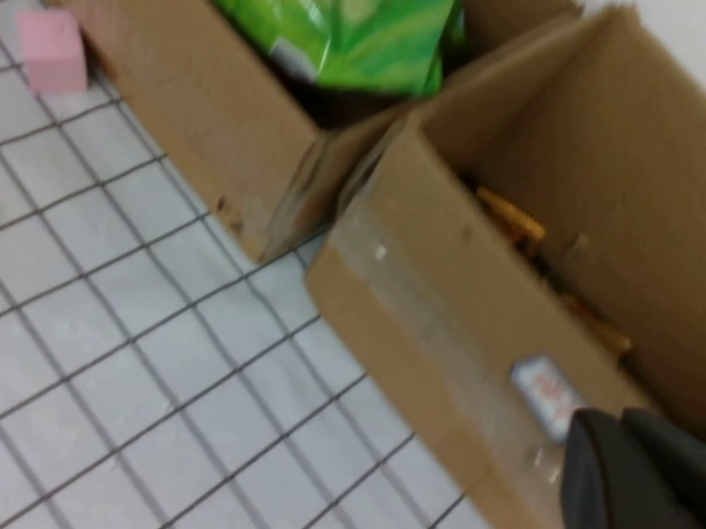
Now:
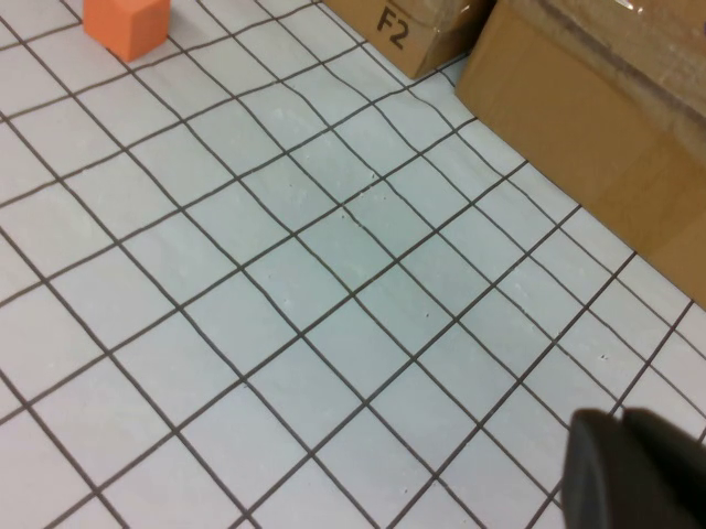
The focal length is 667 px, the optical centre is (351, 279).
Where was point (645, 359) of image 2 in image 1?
out of view
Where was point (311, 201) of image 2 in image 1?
[78, 449]
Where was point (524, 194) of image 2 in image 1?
[350, 421]
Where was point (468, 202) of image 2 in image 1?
[280, 434]
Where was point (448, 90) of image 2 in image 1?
[297, 277]
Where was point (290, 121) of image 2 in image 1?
[79, 337]
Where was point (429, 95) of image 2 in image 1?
[271, 285]
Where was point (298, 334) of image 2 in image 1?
out of view
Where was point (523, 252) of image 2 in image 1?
[327, 503]
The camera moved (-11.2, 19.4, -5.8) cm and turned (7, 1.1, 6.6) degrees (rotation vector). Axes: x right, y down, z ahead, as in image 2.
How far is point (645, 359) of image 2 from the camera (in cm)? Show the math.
In image 1: out of view, so can't triangulate
Depth by eye ≈ 41.0 cm
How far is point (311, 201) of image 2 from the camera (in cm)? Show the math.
In image 1: (78, 449)
Lens distortion: small
Without the rotation = (78, 449) rotated by (-7, -1.1, -6.6) degrees = (78, 574)
Parallax in y = 574 - 201 = 373 px
Pixels from centre = 574 - 279 = 295 px
Depth = (focal length · move down - pixels from centre · move ahead) / parallax = (667 · 19.4 - 295 · (-5.8)) / 373 = (12939.8 - (-1711)) / 373 = 14650.8 / 373 = 39.3 cm
